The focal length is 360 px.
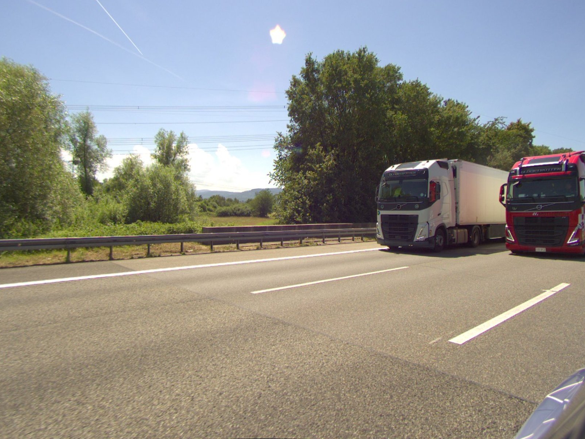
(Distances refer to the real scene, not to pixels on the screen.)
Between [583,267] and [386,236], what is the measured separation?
702 centimetres

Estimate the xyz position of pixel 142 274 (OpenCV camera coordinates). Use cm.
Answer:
(-371, 131, 871)

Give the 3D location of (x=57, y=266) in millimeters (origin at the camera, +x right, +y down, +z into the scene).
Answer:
(-6663, 1278, 9870)

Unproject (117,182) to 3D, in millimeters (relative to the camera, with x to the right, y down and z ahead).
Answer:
(-26719, -5540, 53779)

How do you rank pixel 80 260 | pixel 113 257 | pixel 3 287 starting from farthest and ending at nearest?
1. pixel 113 257
2. pixel 80 260
3. pixel 3 287

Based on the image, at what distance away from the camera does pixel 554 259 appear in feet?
41.5

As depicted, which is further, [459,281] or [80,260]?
[80,260]

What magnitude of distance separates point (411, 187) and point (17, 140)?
56.5 ft

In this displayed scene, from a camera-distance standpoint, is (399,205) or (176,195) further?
(176,195)

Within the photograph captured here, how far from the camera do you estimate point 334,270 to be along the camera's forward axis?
9777 millimetres

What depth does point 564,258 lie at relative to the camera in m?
13.0

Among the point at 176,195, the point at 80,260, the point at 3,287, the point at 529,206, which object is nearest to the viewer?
the point at 3,287

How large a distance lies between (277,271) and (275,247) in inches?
261

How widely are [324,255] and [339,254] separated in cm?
87

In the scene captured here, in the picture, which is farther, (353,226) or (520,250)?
(353,226)

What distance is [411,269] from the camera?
33.6ft

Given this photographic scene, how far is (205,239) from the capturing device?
14187 mm

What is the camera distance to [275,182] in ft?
139

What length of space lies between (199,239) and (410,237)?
28.8 feet

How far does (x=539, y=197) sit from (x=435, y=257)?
196 inches

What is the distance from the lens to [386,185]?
16938mm

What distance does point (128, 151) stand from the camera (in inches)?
2025

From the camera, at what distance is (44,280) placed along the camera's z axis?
26.7ft
